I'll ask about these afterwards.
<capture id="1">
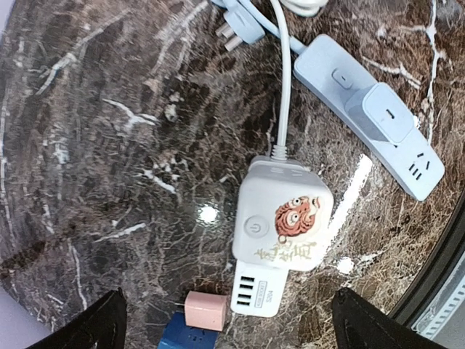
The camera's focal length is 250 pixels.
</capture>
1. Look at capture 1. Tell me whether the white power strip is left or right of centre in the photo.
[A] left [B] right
B
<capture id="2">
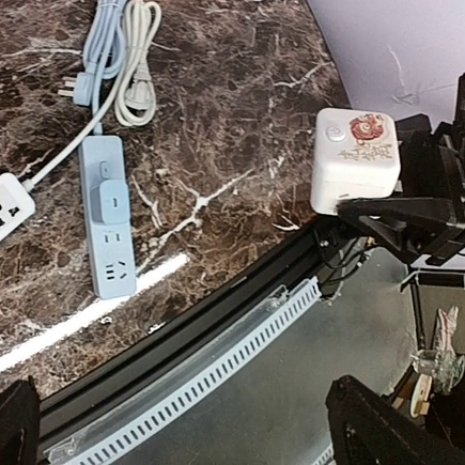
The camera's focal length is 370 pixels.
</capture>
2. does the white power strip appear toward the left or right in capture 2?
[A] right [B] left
B
